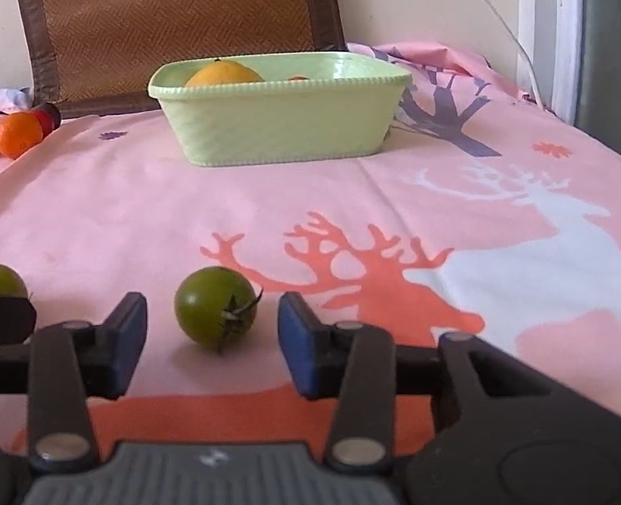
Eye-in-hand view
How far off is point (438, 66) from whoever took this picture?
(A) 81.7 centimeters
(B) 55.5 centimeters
B
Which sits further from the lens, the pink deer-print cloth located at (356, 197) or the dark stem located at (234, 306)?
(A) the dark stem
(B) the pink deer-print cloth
B
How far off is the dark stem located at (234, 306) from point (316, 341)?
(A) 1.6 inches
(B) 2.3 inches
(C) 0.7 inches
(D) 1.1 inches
B
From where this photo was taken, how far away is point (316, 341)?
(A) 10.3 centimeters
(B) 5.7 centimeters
A
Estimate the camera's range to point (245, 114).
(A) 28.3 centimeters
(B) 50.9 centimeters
A
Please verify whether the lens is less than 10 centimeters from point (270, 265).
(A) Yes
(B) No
B
